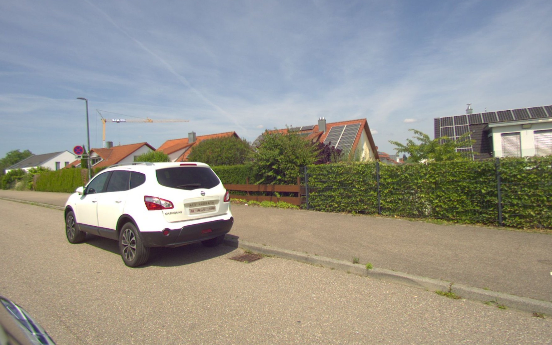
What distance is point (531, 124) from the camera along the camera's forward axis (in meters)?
20.1

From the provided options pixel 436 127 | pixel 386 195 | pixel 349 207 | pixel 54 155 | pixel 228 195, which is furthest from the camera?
pixel 54 155

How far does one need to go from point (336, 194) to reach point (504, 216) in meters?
3.79

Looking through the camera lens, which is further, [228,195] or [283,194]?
[283,194]

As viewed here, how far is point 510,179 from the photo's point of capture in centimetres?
626

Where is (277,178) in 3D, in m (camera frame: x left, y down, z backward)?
(-0.04, 0.20, -10.38)

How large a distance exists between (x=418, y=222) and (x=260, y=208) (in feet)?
16.2

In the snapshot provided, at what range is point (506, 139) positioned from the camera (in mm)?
20942

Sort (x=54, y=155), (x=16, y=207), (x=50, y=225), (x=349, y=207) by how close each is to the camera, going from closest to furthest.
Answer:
(x=349, y=207)
(x=50, y=225)
(x=16, y=207)
(x=54, y=155)

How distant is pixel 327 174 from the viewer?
29.7 ft

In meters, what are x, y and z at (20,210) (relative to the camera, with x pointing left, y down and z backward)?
(11.84, 1.73, -14.33)

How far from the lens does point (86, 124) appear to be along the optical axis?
20.2 meters

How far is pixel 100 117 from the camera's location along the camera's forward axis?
75.7 m

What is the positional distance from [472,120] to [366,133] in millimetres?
9775

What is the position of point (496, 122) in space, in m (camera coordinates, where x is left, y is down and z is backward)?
(-14.76, -3.22, -20.85)

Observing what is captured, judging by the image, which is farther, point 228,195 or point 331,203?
point 331,203

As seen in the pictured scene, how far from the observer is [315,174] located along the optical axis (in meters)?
9.20

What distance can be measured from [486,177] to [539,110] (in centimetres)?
2373

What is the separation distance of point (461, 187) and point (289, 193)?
16.5 ft

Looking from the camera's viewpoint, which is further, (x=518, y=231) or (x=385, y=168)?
(x=385, y=168)

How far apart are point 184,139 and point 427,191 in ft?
129

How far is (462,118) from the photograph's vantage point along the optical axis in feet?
85.7

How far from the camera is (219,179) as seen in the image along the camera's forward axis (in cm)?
571
